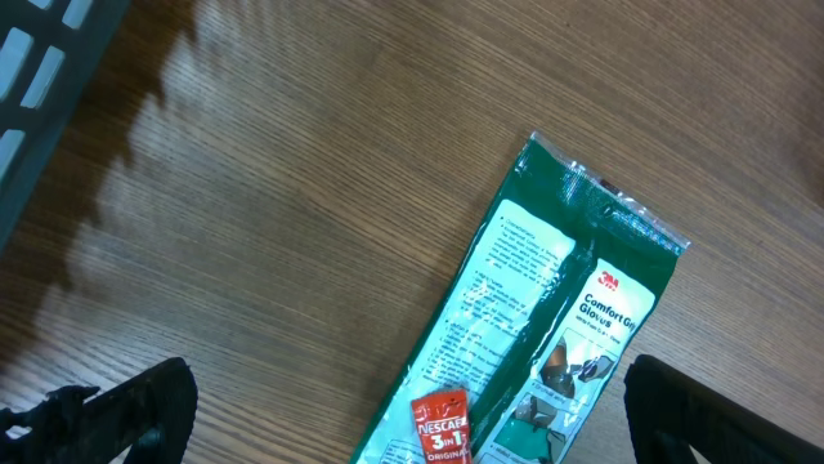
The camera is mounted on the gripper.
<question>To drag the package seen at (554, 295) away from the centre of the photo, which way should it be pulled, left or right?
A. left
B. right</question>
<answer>B</answer>
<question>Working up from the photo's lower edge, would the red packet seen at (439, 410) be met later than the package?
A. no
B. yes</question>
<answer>A</answer>
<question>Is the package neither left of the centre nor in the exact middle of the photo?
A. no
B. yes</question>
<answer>B</answer>
